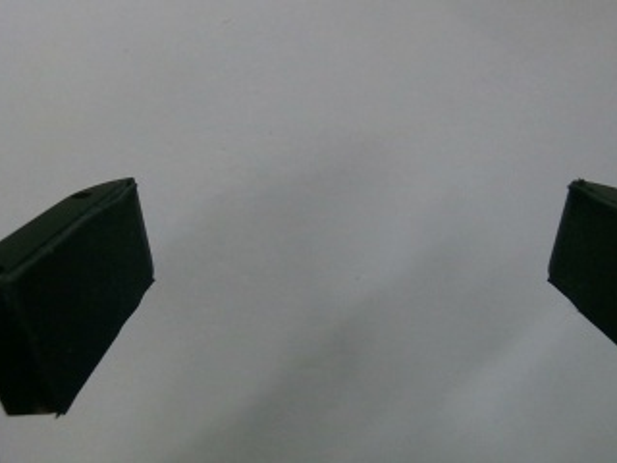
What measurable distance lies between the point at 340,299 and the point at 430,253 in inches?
1.61

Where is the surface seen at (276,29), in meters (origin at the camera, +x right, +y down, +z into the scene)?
(-0.019, -0.119, 0.247)

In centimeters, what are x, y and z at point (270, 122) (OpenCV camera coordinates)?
(-1.9, -5.5, 21.2)

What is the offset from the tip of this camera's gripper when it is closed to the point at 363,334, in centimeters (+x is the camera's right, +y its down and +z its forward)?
(1.1, 4.3, 4.8)

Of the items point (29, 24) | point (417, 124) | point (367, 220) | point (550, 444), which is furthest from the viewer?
point (29, 24)

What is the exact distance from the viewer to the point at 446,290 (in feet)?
0.519

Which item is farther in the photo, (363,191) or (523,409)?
(363,191)

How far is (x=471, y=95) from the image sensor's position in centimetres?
20.2

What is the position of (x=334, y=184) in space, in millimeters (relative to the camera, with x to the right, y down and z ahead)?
(12, -21, 188)

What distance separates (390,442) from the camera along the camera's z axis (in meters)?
0.137

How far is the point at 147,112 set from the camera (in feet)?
0.748

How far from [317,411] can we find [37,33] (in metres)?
0.294

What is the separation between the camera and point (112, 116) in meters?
0.230

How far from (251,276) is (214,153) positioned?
0.070 meters

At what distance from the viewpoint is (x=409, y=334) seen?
0.152 m

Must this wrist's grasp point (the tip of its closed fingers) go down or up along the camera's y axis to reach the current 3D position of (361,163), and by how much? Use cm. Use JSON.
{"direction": "up", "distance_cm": 2.7}

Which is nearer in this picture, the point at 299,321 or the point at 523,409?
the point at 523,409

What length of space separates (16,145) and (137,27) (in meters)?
0.102

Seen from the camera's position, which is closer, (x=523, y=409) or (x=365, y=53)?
(x=523, y=409)

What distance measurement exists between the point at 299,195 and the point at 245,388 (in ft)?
0.274

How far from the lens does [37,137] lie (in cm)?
23.1

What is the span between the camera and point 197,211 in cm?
19.3

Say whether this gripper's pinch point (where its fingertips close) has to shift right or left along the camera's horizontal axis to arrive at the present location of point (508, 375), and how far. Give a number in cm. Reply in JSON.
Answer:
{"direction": "right", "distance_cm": 6.0}

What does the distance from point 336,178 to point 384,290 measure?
5.7cm

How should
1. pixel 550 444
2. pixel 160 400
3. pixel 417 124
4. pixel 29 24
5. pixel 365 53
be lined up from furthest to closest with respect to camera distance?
pixel 29 24 → pixel 365 53 → pixel 417 124 → pixel 160 400 → pixel 550 444

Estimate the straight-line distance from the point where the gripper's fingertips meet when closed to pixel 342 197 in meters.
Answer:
0.078

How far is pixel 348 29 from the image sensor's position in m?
0.238
